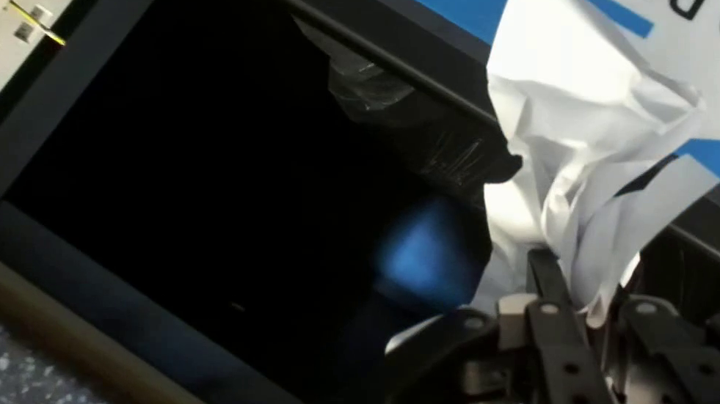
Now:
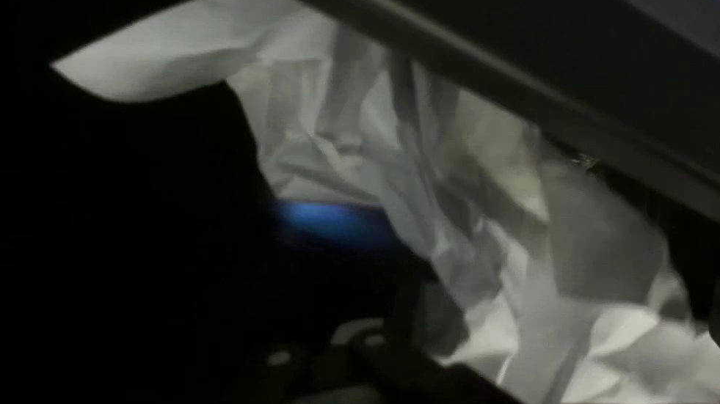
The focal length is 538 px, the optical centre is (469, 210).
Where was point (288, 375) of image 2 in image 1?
on the gripper
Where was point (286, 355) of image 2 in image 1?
on the gripper
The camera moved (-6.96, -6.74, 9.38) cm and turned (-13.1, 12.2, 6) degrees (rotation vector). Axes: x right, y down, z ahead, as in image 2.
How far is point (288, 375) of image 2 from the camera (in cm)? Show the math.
Same point in image 1: it moves with the camera, so can't triangulate
Depth by eye ≈ 10.1 cm
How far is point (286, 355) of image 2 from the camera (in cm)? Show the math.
Same point in image 1: it moves with the camera, so can't triangulate
Depth by eye ≈ 10.6 cm
